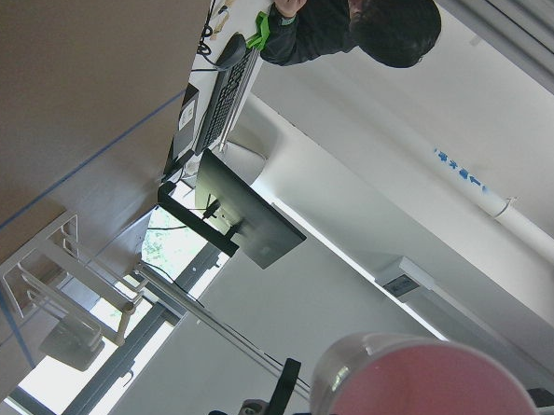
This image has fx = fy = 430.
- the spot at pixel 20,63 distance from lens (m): 0.377
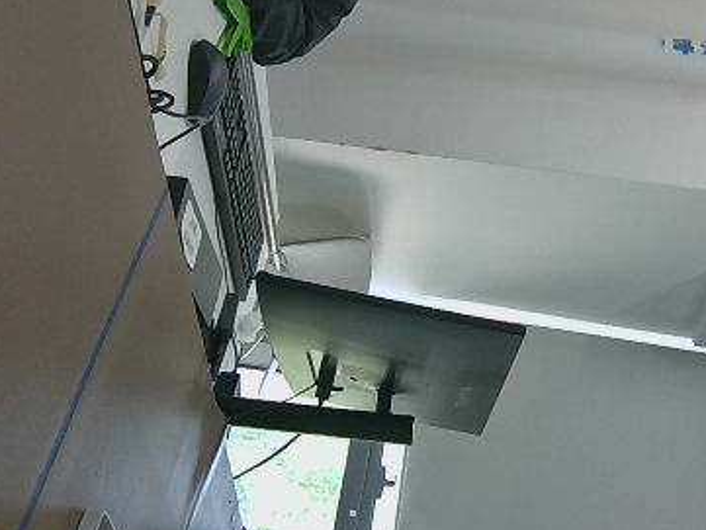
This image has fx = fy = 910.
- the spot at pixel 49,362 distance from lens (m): 0.599
